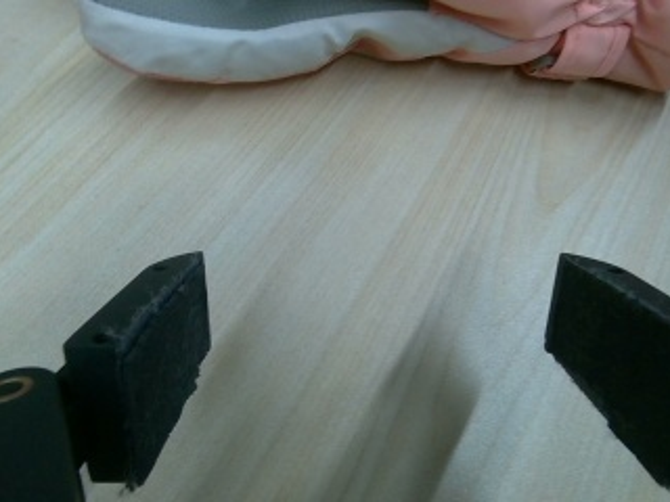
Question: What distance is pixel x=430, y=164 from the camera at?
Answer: about 14.5 centimetres

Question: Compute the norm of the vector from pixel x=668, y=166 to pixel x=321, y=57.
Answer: about 12.7 centimetres

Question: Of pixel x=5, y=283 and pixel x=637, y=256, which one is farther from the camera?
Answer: pixel x=637, y=256

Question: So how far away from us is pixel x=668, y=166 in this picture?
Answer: about 15.8 centimetres

